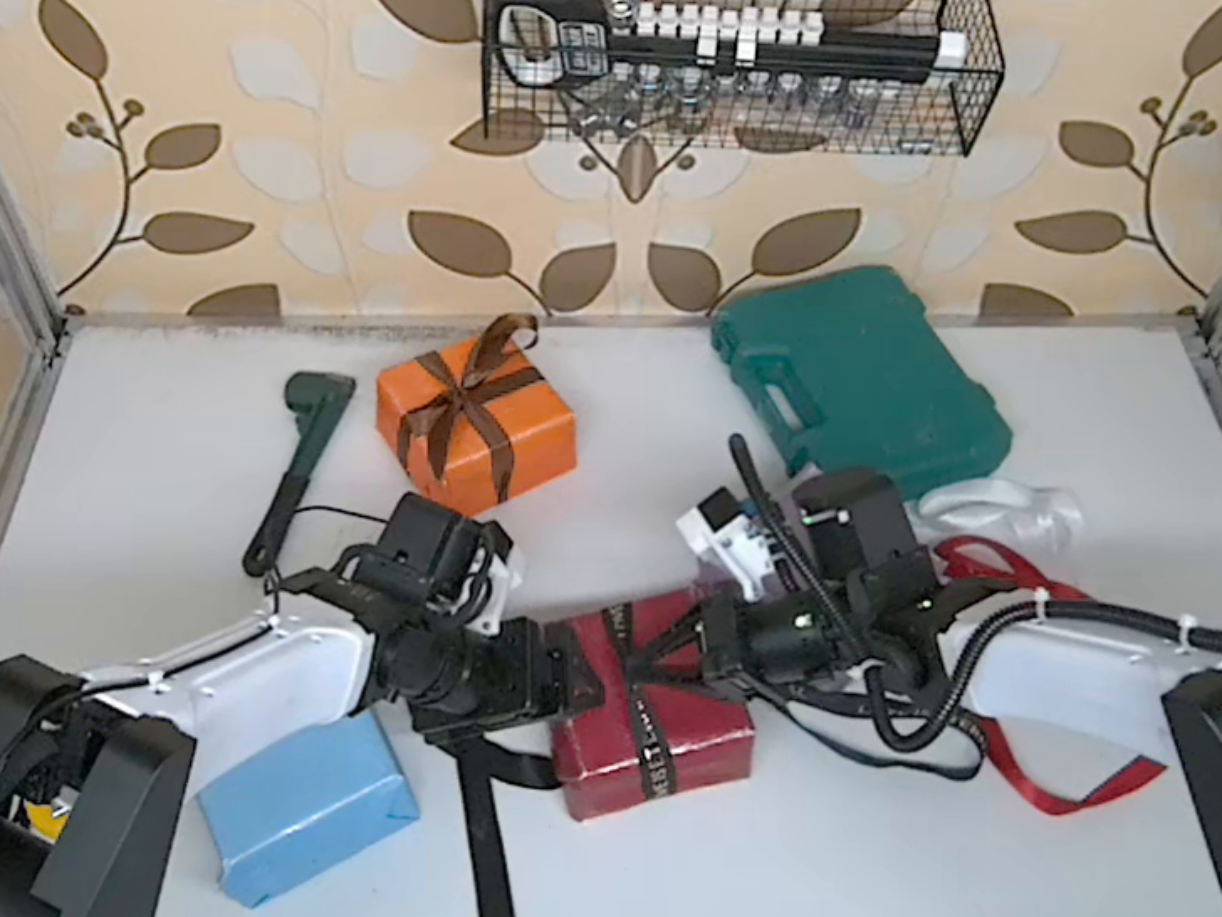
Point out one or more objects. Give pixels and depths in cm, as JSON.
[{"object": "green plastic tool case", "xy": [848, 368], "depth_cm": 113.2}]
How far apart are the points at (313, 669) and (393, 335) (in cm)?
64.5
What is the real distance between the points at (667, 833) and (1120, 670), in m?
0.418
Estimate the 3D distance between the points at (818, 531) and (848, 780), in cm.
25.1
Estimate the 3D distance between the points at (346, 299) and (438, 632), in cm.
54.4
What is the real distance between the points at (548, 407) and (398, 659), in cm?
41.6
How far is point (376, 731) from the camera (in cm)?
88.2
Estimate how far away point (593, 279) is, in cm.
122.3
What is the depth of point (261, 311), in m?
1.261
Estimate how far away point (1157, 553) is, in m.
1.052
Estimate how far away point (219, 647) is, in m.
0.580
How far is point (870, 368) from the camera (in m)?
1.134
